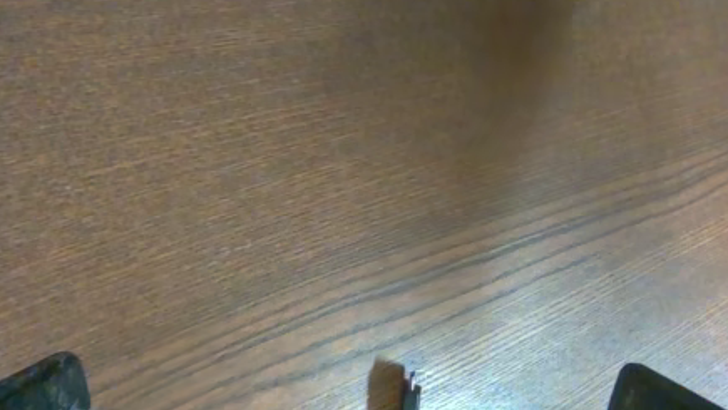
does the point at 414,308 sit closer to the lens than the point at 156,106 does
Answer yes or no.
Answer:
No
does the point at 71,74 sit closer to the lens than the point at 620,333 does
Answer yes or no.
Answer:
Yes
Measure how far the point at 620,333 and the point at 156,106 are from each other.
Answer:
26.7 centimeters
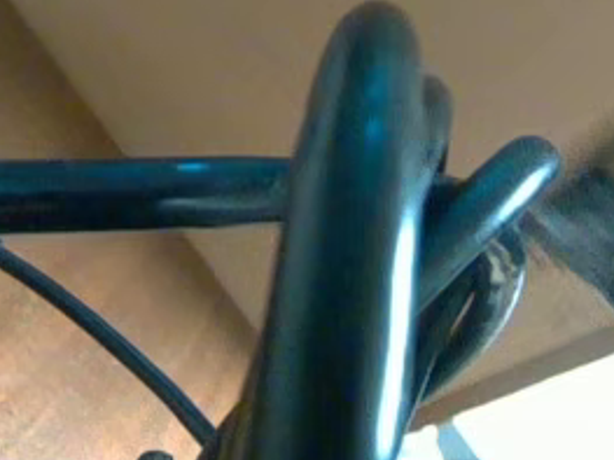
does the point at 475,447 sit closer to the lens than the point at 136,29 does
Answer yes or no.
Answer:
No
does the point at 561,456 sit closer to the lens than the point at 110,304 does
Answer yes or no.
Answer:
No
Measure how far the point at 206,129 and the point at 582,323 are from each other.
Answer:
42.2 centimeters
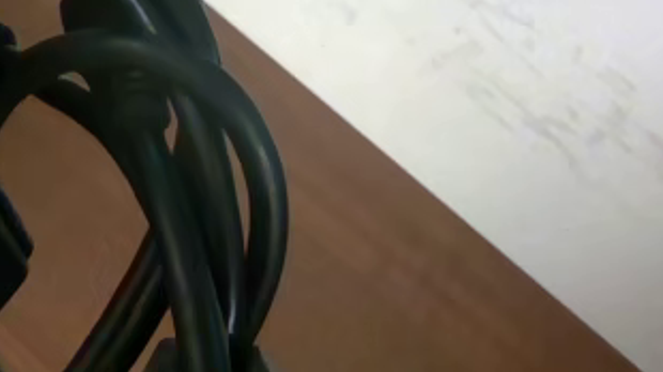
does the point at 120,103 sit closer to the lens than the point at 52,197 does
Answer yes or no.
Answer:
Yes
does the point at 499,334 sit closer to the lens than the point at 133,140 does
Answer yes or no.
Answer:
No
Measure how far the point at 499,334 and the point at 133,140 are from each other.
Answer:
61.3 centimeters
